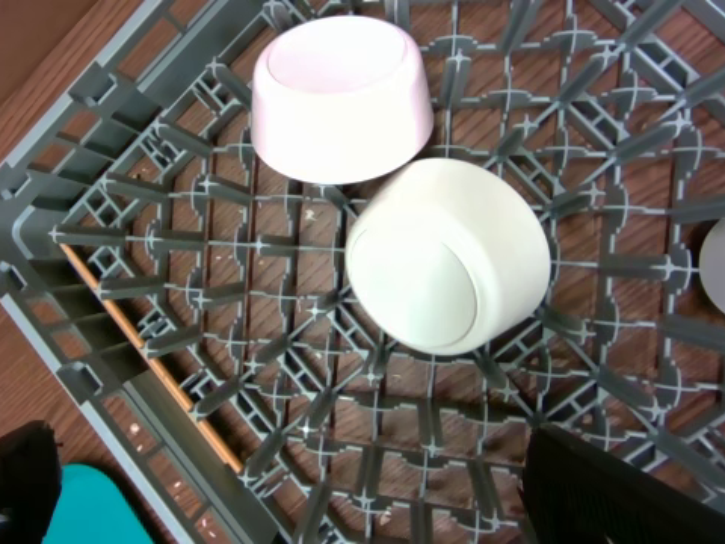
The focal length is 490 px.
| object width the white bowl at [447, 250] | 10.6 centimetres |
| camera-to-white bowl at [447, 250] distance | 24.9 centimetres |
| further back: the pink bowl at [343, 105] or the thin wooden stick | the thin wooden stick |
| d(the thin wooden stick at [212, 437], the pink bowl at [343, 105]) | 26.8 centimetres |
